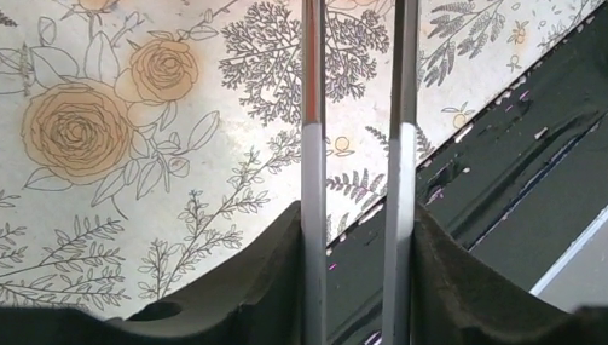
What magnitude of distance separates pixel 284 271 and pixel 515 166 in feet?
0.811

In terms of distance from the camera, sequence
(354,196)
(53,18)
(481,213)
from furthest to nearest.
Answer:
1. (481,213)
2. (354,196)
3. (53,18)

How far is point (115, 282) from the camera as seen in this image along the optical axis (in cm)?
23.6

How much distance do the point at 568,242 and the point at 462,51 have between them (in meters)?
0.154

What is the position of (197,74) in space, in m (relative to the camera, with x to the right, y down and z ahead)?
(-0.046, -0.043, 0.232)

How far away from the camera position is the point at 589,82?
1.035 ft

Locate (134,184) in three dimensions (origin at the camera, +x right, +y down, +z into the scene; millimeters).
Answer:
(-71, 5, 232)

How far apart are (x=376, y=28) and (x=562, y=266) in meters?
0.207

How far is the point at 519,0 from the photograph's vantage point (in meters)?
0.287

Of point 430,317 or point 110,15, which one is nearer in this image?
point 430,317

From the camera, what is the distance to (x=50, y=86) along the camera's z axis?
214mm

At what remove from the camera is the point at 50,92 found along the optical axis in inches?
8.45

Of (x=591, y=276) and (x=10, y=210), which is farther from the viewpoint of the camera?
(x=591, y=276)

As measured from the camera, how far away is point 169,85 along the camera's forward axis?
229mm

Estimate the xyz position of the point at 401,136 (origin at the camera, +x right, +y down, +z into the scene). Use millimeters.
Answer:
(22, -8, 116)

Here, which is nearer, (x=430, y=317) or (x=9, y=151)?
(x=430, y=317)

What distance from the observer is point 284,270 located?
0.098 meters

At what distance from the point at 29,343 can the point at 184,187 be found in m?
0.207

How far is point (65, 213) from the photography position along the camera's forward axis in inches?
8.84

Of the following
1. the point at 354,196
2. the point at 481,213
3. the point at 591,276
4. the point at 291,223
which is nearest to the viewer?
the point at 291,223

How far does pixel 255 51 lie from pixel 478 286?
17.9 cm

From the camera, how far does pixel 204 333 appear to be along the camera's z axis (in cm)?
5.4

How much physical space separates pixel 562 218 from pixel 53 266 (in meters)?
0.288
